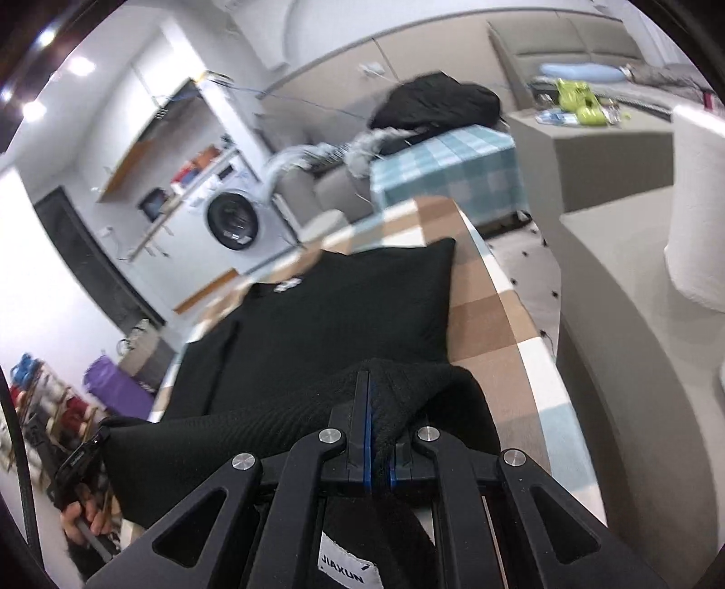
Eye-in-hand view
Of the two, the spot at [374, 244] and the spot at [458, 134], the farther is the spot at [458, 134].
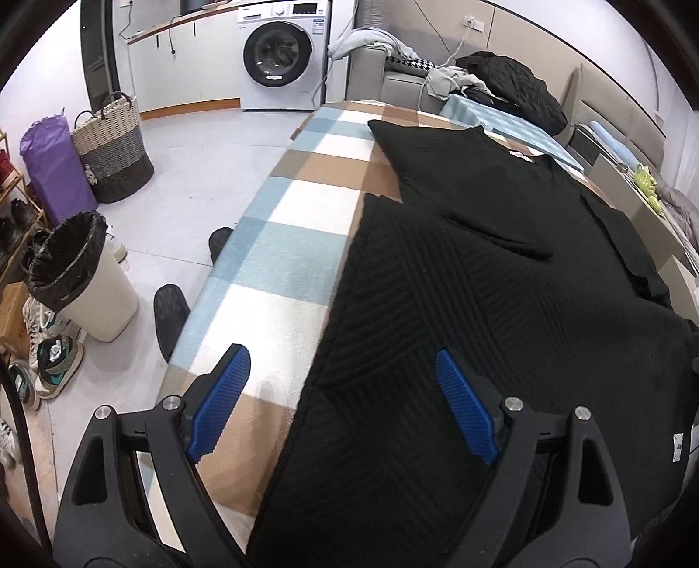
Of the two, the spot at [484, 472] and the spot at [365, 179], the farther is the spot at [365, 179].
